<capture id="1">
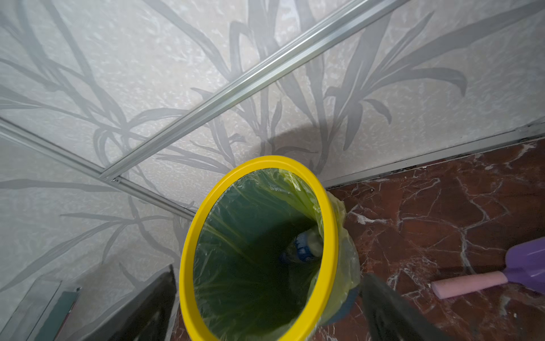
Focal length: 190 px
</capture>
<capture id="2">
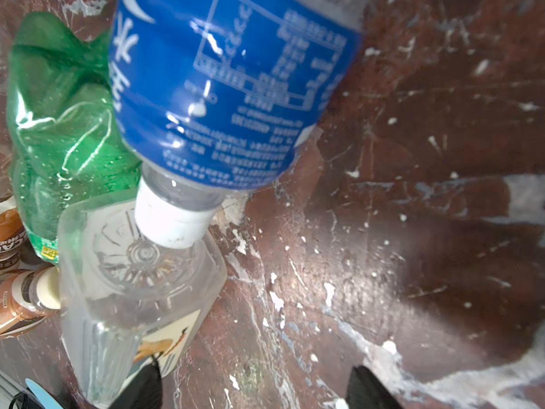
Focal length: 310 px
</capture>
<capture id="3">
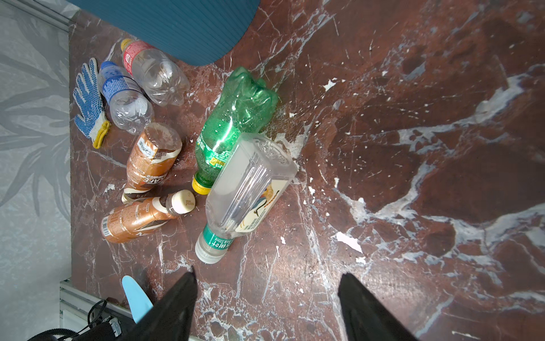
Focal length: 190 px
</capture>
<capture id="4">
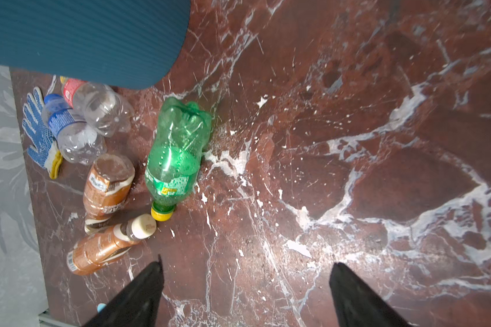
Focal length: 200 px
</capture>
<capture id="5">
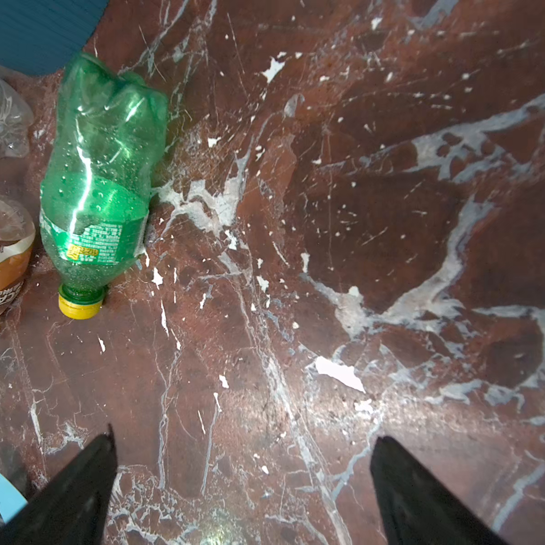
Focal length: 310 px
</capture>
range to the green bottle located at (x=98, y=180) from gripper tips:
142 millimeters
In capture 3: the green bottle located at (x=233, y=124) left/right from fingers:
Left 31 millimeters
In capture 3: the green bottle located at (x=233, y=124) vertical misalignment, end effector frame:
Up 39 millimeters
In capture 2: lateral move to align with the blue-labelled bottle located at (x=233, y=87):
Left 3 millimeters
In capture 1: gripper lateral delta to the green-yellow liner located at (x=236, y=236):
Left 60 millimeters
